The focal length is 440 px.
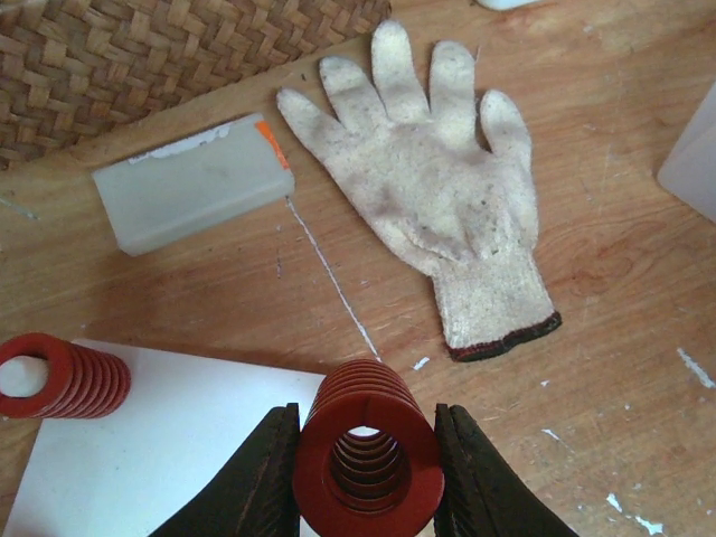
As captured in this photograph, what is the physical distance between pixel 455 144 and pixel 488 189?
4.4 centimetres

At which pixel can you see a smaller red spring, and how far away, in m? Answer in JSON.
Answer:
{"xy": [57, 375], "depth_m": 0.154}

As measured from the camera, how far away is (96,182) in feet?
0.750

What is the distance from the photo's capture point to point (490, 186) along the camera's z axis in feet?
0.788

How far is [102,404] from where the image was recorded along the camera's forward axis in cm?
18.5

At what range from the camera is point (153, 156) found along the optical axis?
0.771ft

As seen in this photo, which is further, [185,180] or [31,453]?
[185,180]

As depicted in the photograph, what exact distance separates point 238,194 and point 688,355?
269mm

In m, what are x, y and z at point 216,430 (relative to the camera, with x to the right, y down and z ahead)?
(-0.069, 0.072, 0.201)

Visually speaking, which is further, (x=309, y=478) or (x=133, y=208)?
(x=133, y=208)

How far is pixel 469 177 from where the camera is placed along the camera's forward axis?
0.243m

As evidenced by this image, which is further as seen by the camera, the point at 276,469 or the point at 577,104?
the point at 577,104

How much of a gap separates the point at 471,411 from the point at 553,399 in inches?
1.81

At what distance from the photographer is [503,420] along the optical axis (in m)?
0.227

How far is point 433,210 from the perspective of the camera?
253 millimetres

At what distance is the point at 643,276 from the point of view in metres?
0.259

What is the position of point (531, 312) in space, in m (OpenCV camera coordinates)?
(0.091, 0.021, 0.237)

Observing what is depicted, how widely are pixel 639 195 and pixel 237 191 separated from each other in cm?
24.8

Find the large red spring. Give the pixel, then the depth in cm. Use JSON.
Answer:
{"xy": [369, 404], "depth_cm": 8.3}

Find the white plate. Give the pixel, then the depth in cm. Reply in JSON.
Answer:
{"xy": [167, 448], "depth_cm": 19.7}
